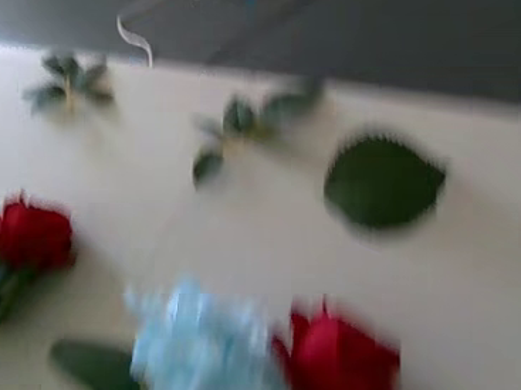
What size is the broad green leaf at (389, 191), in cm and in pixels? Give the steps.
True size ≈ 8.3 cm
Opposite edges: (336, 156), (423, 213)
Size in the image = √((423 − 336)² + (213 − 156)²) = 104 px
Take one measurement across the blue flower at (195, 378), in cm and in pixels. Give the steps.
True size ≈ 7.7 cm
Opposite edges: (145, 385), (277, 367)
Size in the image = √((277 − 145)² + (385 − 367)²) = 133 px
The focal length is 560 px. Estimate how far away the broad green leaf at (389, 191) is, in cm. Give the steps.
Depth = focal length × true size / size in the image = 560 × 8.3 / 104 = 44.7 cm
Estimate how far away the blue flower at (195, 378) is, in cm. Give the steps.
Depth = focal length × true size / size in the image = 560 × 7.7 / 133 = 32.4 cm
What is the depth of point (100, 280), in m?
0.501
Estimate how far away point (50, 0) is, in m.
2.297
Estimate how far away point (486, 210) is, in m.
0.438
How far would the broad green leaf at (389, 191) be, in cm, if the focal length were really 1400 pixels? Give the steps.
Depth = focal length × true size / size in the image = 1400 × 8.3 / 104 = 111.7 cm
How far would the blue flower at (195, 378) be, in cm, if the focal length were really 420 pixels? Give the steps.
Depth = focal length × true size / size in the image = 420 × 7.7 / 133 = 24.3 cm
